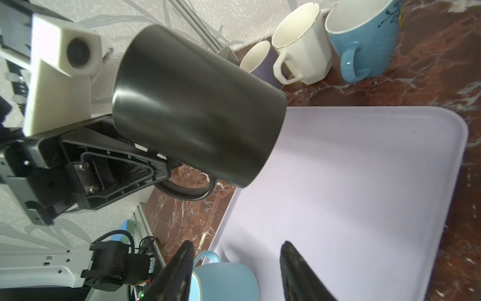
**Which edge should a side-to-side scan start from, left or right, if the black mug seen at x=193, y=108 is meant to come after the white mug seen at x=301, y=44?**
right

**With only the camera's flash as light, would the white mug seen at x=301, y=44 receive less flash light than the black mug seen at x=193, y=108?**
yes

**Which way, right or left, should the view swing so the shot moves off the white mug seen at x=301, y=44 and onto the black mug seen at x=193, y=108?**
left

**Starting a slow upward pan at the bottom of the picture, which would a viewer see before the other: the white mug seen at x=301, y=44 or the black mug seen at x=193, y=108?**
the black mug

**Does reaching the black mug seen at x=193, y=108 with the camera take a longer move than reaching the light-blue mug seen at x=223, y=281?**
no

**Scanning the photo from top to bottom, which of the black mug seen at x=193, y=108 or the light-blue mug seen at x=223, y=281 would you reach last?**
the light-blue mug

